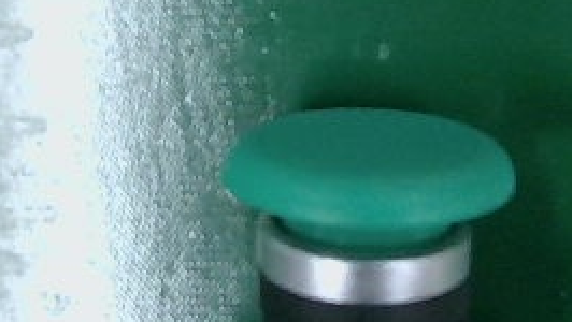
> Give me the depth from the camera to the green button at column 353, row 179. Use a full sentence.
From the viewpoint of this photo, the green button at column 353, row 179 is 12.9 centimetres away.
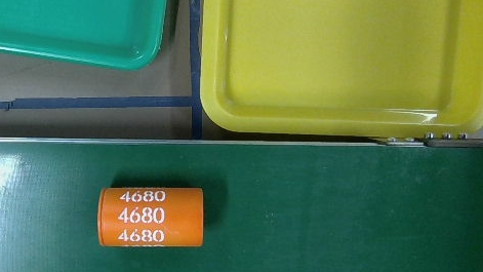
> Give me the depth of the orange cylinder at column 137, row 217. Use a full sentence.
From the viewpoint of this photo, the orange cylinder at column 137, row 217 is 36.5 centimetres away.
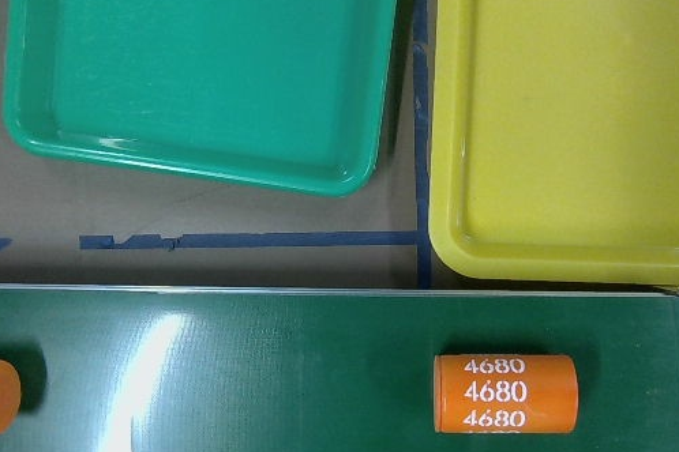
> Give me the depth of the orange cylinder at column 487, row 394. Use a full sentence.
From the viewpoint of this photo, the orange cylinder at column 487, row 394 is 36.9 centimetres away.
